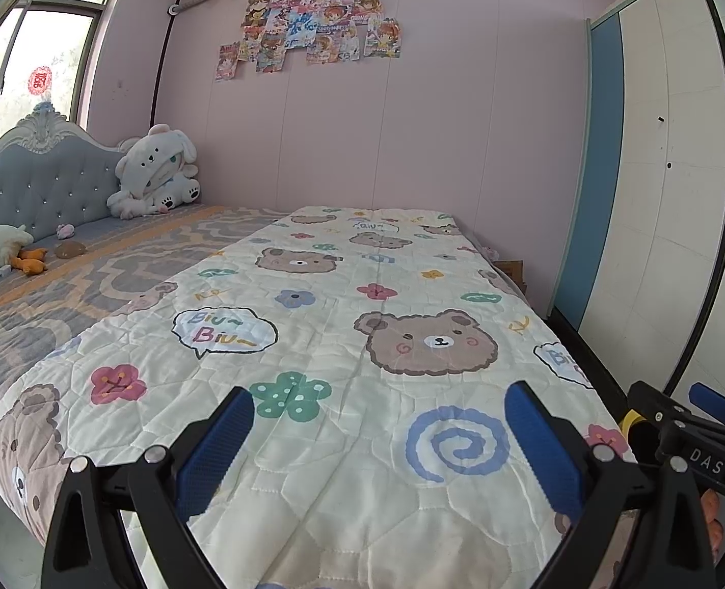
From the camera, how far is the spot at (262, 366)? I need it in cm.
39.0

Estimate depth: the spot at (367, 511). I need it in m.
0.202

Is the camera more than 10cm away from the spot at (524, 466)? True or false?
True.

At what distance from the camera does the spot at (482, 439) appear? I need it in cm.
28.5

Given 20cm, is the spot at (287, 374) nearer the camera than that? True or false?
False.

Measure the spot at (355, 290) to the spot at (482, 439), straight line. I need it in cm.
43.5

